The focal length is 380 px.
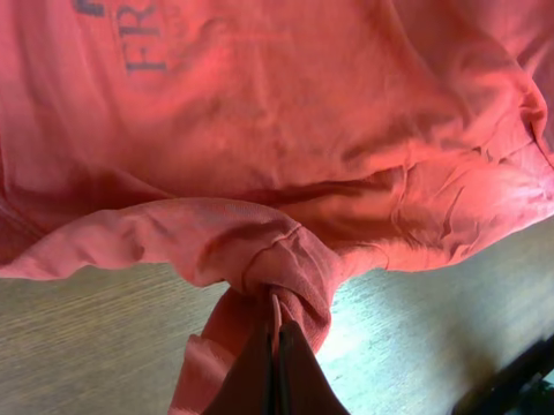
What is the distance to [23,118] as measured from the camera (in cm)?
18.5

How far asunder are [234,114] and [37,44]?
0.359ft

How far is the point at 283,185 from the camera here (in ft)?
0.85

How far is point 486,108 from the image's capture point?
1.103ft

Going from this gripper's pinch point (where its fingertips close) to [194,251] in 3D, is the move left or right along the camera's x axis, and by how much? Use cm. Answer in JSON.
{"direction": "left", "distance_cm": 4.4}

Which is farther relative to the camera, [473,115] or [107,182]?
[473,115]

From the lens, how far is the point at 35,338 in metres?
0.20

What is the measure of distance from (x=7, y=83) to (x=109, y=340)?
0.14 meters

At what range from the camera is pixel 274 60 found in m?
0.25

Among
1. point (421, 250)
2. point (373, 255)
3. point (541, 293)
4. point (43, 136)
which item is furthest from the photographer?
point (541, 293)

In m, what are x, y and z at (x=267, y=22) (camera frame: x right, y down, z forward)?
(-0.006, -0.122, 0.246)

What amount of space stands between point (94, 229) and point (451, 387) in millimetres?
381

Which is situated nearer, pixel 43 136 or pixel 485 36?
pixel 43 136

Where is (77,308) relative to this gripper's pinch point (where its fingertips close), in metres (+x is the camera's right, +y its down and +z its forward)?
(-0.109, 0.022, 0.111)

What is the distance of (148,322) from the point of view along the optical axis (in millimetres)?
225

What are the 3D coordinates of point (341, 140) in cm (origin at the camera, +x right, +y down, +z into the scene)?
(4.8, -5.0, 27.8)

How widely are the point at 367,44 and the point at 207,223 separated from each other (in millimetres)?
190

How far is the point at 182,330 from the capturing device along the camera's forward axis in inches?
9.32

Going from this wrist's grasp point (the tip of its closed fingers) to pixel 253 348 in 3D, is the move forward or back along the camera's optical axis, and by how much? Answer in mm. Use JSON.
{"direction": "back", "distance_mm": 18}

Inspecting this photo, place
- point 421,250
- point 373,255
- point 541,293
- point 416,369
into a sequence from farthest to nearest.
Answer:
point 541,293
point 416,369
point 421,250
point 373,255

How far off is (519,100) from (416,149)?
0.511 ft

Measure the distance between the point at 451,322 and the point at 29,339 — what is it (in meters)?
0.36

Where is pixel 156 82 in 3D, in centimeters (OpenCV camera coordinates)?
(-6.9, -7.2, 21.5)

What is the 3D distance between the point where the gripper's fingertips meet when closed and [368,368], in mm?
263

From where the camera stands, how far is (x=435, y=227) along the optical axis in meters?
0.34

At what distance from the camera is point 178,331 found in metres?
0.23

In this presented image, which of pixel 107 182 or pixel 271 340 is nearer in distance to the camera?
pixel 271 340
